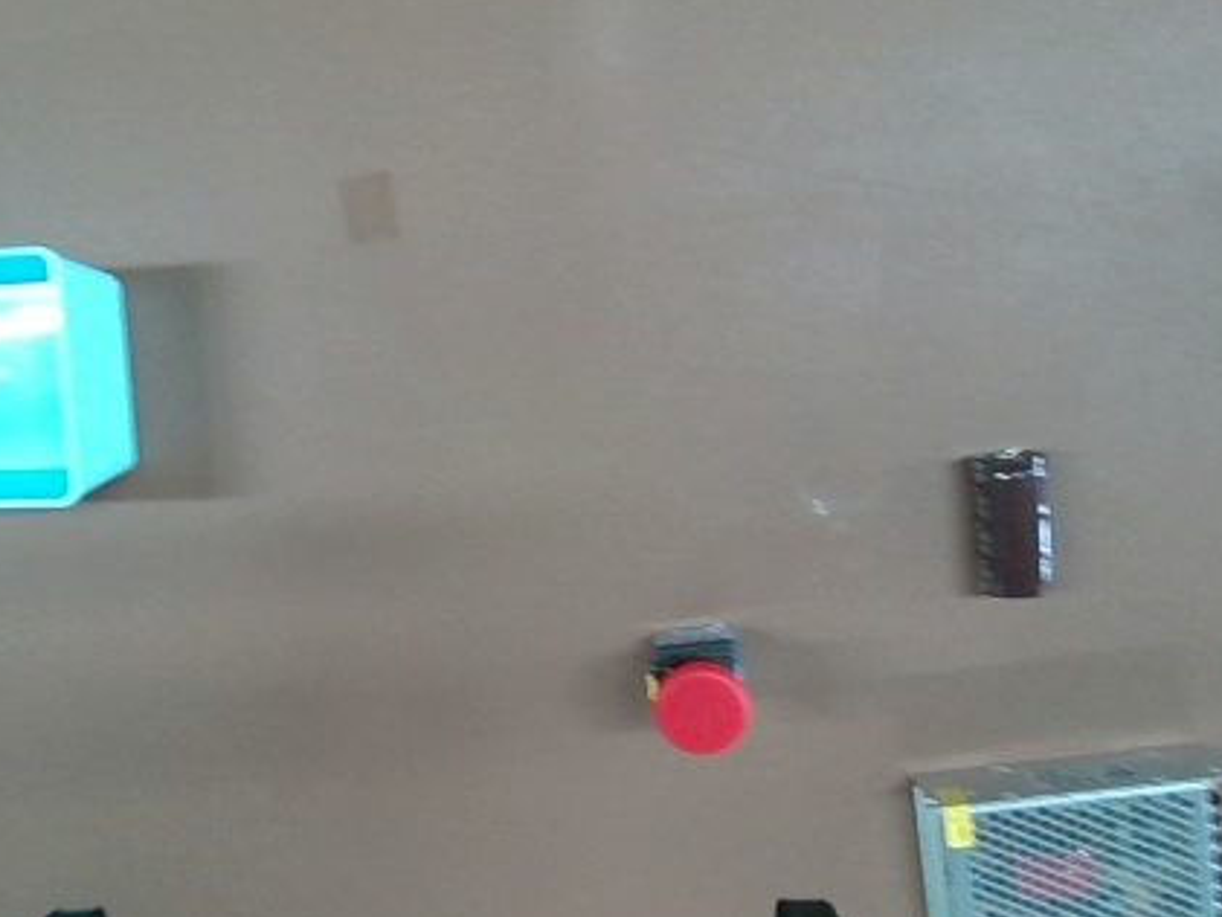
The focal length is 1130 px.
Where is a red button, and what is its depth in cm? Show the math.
Location: (700, 709)
Edges: (654, 708), (750, 708)
Span in pixels = 750 - 654 = 96 px
True span ≈ 3.8 cm
Depth = focal length · true span / span in pixels = 1130 · 3.8 / 96 = 44.7 cm
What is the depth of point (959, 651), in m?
0.510
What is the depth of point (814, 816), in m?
0.529
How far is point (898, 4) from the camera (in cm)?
47.2
